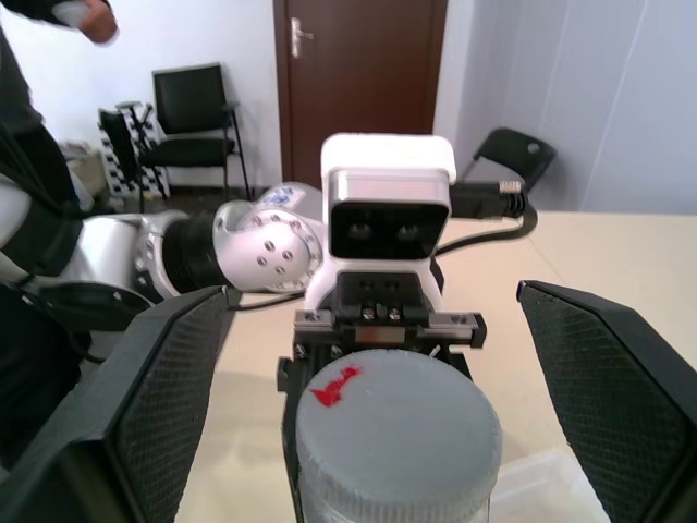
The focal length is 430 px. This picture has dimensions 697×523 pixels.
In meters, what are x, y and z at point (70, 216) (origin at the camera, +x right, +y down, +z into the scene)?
(-0.176, -0.028, 0.278)

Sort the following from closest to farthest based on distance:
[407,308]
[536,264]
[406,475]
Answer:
[406,475] < [407,308] < [536,264]

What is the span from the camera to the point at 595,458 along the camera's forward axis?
7.4 centimetres

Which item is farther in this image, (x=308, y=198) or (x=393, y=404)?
(x=308, y=198)

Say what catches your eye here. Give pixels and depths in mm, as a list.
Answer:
- lid [396,426]: 96 mm

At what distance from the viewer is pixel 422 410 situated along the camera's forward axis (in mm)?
100

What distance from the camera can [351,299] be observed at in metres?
0.17

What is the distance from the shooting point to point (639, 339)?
0.225 feet

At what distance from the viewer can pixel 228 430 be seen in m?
0.33

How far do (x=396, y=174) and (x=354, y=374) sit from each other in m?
0.07

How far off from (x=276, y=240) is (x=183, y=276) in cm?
7.1

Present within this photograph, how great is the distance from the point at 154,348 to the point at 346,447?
4.6 cm

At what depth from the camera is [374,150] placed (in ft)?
0.51

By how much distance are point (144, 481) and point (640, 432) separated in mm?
73

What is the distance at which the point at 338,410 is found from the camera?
0.10 metres

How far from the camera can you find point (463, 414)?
0.327 feet

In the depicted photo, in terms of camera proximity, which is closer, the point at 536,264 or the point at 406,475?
the point at 406,475

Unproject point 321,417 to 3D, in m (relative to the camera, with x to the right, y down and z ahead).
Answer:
(-0.005, 0.036, 0.099)
